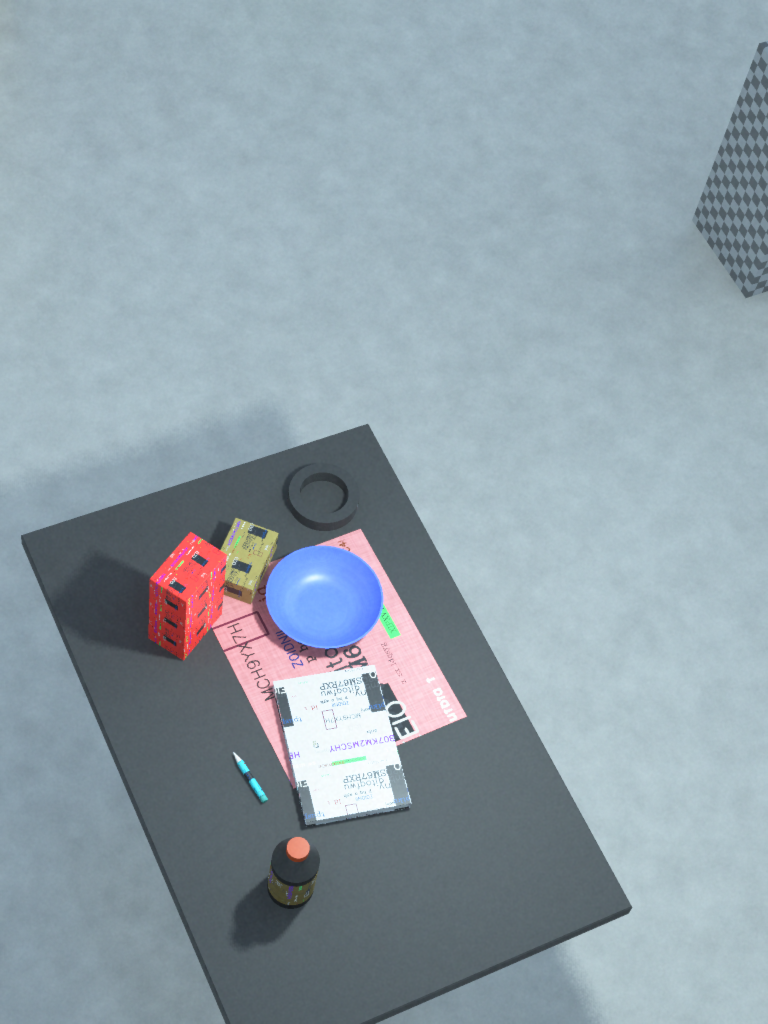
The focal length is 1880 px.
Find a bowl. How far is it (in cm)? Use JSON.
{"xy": [324, 596], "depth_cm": 284.1}
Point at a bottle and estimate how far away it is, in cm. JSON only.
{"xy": [293, 872], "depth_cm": 249.0}
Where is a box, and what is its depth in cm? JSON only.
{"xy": [247, 558], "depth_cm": 281.3}
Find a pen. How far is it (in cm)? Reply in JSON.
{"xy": [251, 779], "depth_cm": 266.3}
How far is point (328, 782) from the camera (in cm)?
266.5
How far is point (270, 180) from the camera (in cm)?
412.1
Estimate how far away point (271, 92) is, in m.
4.262
